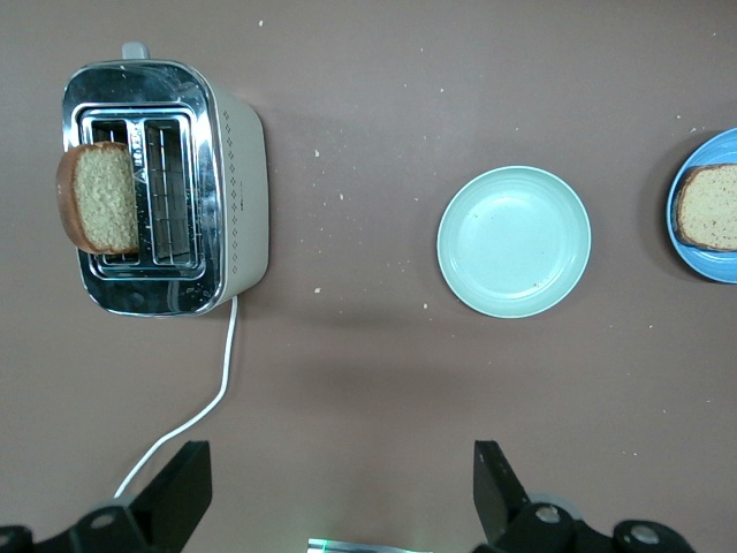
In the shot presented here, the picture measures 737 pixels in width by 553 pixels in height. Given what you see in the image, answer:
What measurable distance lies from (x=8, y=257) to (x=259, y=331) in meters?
0.381

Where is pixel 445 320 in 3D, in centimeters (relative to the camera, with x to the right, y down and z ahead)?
(10.2, 5.5, 62.6)

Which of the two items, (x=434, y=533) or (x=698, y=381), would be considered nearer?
(x=698, y=381)

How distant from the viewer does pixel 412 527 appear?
26.98 inches

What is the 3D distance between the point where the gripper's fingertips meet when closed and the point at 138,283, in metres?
0.366

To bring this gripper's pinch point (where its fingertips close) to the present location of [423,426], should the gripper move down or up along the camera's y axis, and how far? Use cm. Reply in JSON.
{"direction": "down", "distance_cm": 15.1}

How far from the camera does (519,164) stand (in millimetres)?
586

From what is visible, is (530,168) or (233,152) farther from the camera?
(530,168)

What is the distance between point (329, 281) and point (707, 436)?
0.585 m

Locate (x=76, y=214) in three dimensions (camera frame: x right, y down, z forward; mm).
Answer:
(-263, -59, 394)

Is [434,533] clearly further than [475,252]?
Yes

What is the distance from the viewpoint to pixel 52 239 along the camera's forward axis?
0.634 metres

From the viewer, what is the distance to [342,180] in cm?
59.9

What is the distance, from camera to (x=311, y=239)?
615 mm

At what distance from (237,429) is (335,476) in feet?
0.540

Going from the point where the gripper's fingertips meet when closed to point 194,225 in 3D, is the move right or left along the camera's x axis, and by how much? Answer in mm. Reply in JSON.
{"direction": "left", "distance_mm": 164}

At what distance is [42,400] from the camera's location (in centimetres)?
67.8

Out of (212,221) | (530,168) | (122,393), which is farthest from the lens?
(122,393)

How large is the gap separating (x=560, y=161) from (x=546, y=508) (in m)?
0.560

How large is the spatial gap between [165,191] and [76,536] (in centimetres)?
41.6

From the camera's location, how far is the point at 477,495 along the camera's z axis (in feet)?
0.478

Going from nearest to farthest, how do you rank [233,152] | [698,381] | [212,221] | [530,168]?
[212,221] < [233,152] < [530,168] < [698,381]

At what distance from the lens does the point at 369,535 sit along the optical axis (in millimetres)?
692

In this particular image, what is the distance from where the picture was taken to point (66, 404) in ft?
2.223

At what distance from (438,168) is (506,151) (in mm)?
91

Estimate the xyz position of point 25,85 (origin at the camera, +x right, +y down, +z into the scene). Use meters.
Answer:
(-0.468, -0.264, 0.599)

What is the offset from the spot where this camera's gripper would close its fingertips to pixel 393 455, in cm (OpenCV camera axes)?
(4.2, 19.8, 50.1)
